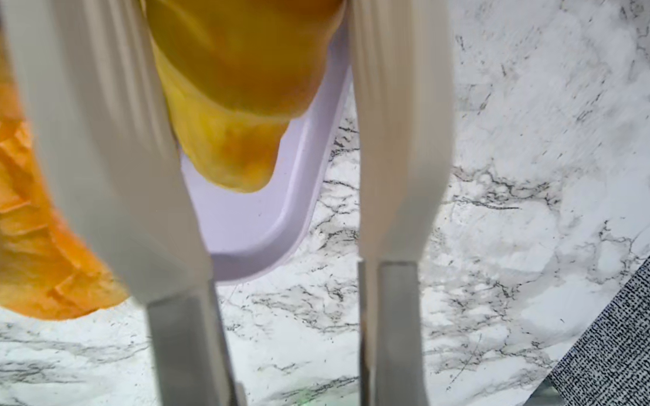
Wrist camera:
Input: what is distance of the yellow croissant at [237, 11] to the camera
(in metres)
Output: approx. 0.080 metres
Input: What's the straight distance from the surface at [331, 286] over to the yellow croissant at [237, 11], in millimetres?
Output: approx. 166 millimetres
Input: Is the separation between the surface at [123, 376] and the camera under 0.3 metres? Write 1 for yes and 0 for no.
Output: 1
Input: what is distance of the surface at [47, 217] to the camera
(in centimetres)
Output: approx. 10.4 centimetres
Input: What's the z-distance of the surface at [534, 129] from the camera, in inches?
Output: approx. 8.4 inches
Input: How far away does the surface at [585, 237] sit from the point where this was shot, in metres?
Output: approx. 0.287 metres
